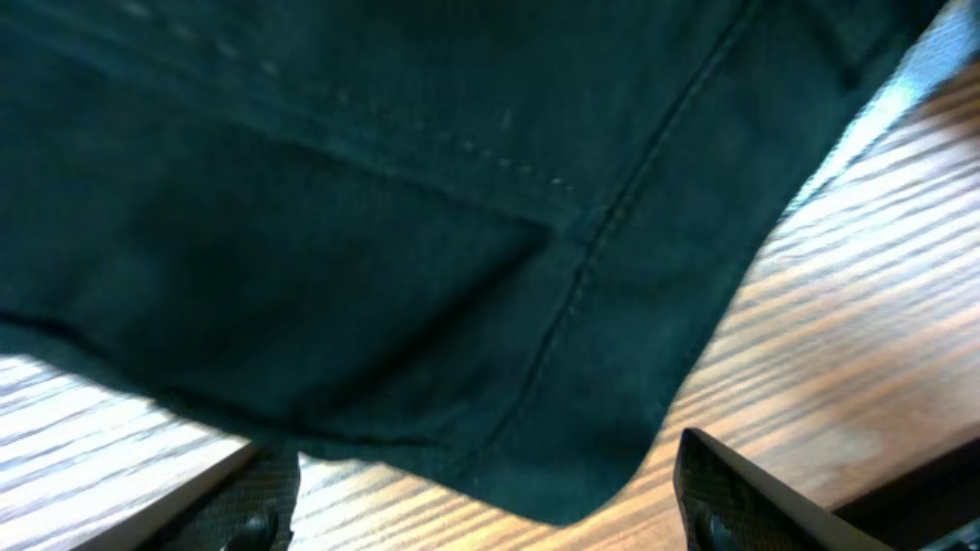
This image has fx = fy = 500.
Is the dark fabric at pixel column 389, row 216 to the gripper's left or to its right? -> Left
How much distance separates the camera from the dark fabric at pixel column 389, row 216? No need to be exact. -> Approximately 3 in
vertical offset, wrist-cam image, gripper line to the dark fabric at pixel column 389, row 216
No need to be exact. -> Up by 2 in
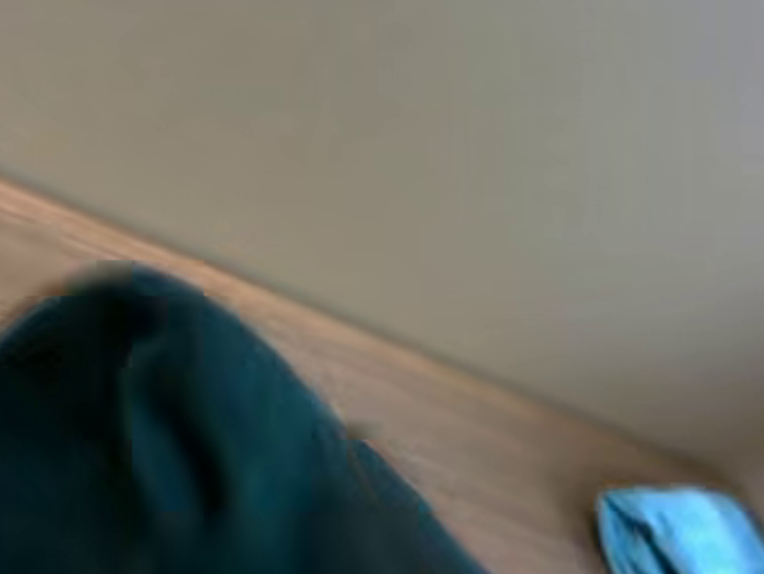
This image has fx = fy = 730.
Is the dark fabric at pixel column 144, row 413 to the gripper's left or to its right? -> Left
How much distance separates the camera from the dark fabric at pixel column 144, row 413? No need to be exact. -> Approximately 11 in
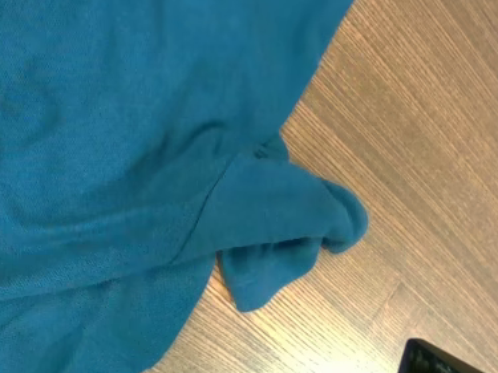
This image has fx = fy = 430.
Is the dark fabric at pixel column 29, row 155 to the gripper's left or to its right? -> Left
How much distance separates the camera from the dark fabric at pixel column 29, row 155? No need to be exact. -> Approximately 8 in
